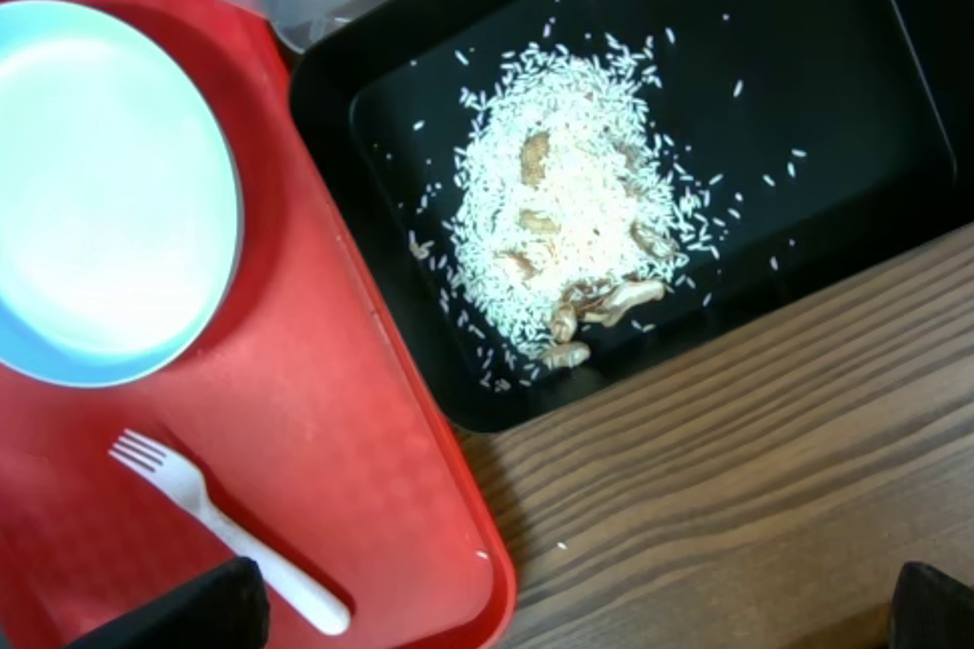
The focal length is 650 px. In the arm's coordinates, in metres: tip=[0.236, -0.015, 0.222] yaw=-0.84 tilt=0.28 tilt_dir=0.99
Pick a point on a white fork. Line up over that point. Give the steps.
White fork: pixel (145, 455)
Where the gripper would land: (614, 353)
Gap right in the image ≈ -0.257 m
Gap up in the image ≈ -0.064 m
Image right, in the arm's axes = (cos(yaw), sin(yaw)) = (cos(-0.84), sin(-0.84)) = (0.667, -0.745)
Image up, in the arm's axes = (-sin(yaw), cos(yaw)) = (0.745, 0.667)
Move = gap right × image right + gap up × image up = -0.257 × (0.667, -0.745) + (-0.064) × (0.745, 0.667) = (-0.219, 0.149) m
Target = tip + move = (0.236, -0.015) + (-0.219, 0.149) = (0.017, 0.134) m
Distance to move = √((-0.219)² + 0.149²) = 0.265 m
Lined up already (within 0.02 m)? 0.265 ≥ 0.02, so no
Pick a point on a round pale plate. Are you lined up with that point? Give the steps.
Round pale plate: pixel (91, 187)
Where the gripper would land: (614, 353)
Gap right in the image ≈ -0.269 m
Gap up in the image ≈ 0.080 m
Image right, in the arm's axes = (cos(yaw), sin(yaw)) = (cos(-0.84), sin(-0.84)) = (0.667, -0.745)
Image up, in the arm's axes = (-sin(yaw), cos(yaw)) = (0.745, 0.667)
Move = gap right × image right + gap up × image up = -0.269 × (0.667, -0.745) + 0.080 × (0.745, 0.667) = (-0.120, 0.254) m
Target = tip + move = (0.236, -0.015) + (-0.120, 0.254) = (0.116, 0.239) m
Distance to move = √((-0.120)² + 0.254²) = 0.281 m
Lined up (within 0.02 m)? 0.281 ≥ 0.02, so no
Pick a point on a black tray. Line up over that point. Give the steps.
Black tray: pixel (870, 73)
Where the gripper would land: (614, 353)
Gap right in the image ≈ 0.113 m
Gap up in the image ≈ 0.129 m
Image right, in the arm's axes = (cos(yaw), sin(yaw)) = (cos(-0.84), sin(-0.84)) = (0.667, -0.745)
Image up, in the arm's axes = (-sin(yaw), cos(yaw)) = (0.745, 0.667)
Move = gap right × image right + gap up × image up = 0.113 × (0.667, -0.745) + 0.129 × (0.745, 0.667) = (0.171, 0.002) m
Target = tip + move = (0.236, -0.015) + (0.171, 0.002) = (0.407, -0.013) m
Distance to move = √(0.171² + 0.002²) = 0.171 m
Lined up already (within 0.02 m)? 0.171 ≥ 0.02, so no
